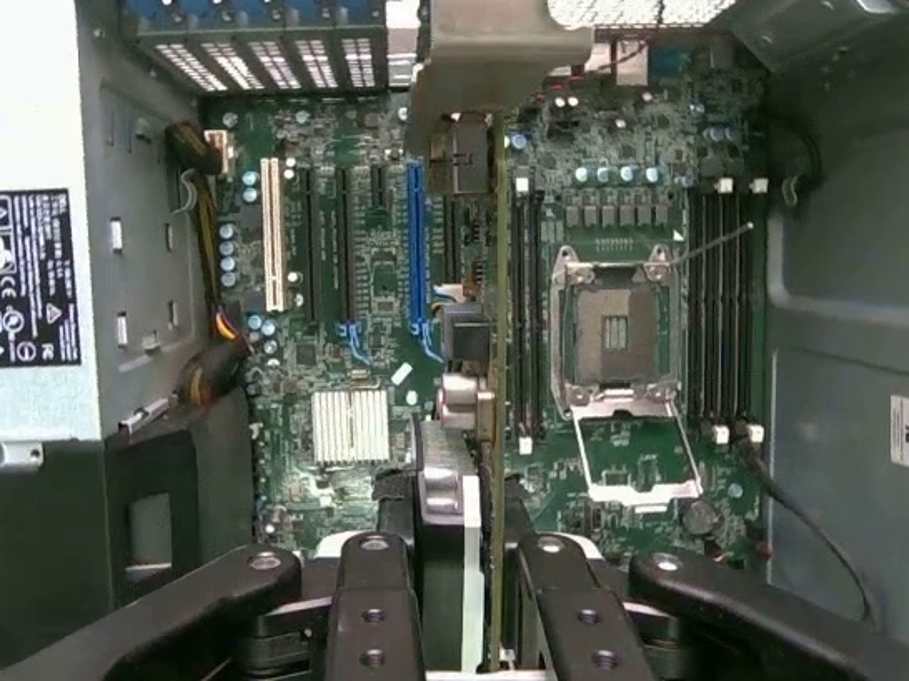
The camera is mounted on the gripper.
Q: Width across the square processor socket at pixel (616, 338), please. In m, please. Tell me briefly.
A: To grasp the square processor socket at pixel (616, 338), the gripper must open about 0.08 m.
